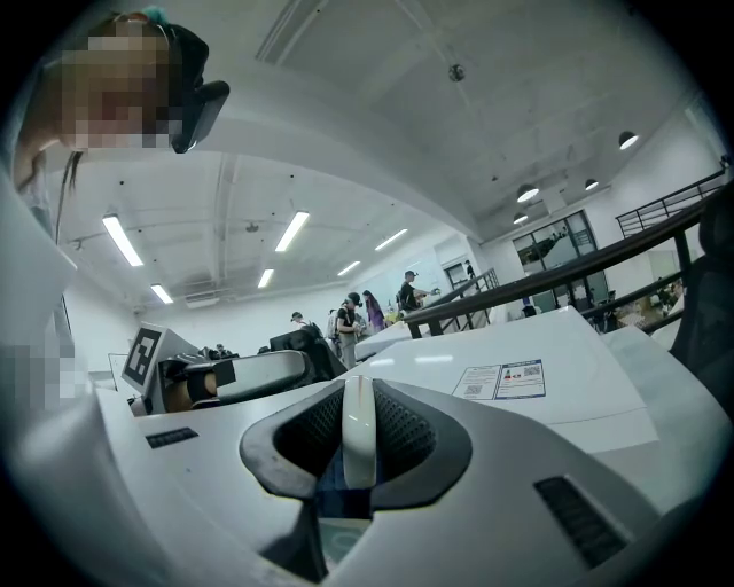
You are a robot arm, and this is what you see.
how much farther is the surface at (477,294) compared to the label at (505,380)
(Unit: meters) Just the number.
0.66

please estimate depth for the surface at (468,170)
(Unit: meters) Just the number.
2.73

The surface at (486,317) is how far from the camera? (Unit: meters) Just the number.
2.57

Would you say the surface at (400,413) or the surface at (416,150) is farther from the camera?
surface at (416,150)

